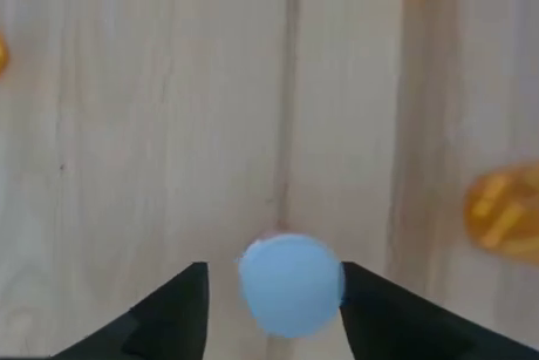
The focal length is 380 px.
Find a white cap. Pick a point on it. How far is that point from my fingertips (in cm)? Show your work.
Where the fingertips would meet: pixel (276, 281), depth ~ 11.0 cm
White cap: pixel (288, 265), depth ~ 9.7 cm
Ahead = object depth - fingertip depth = 9.7 - 11.0 = -1.3 cm
Right of the fingertips ~ 0.2 cm
Down from the fingertips ~ -0.6 cm
Straight-line distance = sqrt(ahead**2 + right**2 + down**2) = sqrt((-1.3)**2 + 0.2**2 + (-0.6)**2) = 1.4 cm
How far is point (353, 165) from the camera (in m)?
0.157
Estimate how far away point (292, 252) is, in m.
0.097
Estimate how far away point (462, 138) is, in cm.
15.6
